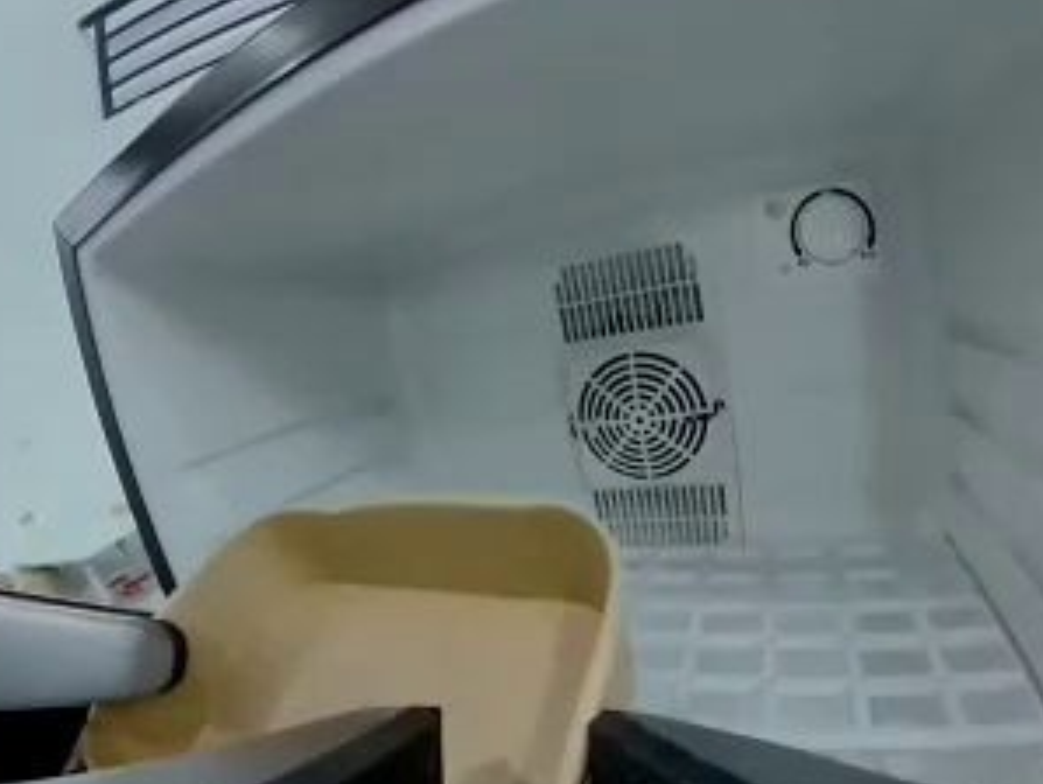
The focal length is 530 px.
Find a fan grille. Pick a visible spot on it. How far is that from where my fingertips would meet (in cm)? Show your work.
Where the fingertips would meet: pixel (474, 709), depth ≈ 10.7 cm
Fan grille: pixel (642, 418), depth ≈ 31.6 cm
Ahead = object depth - fingertip depth = 31.6 - 10.7 = 20.9 cm
Right of the fingertips ≈ 8.9 cm
Down from the fingertips ≈ -7.9 cm
Total distance = sqrt(ahead^2 + right^2 + down^2) = sqrt(20.9^2 + 8.9^2 + (-7.9)^2) = 24.1 cm
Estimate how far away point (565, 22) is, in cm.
11.1
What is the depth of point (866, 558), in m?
0.265
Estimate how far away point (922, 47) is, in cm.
11.5
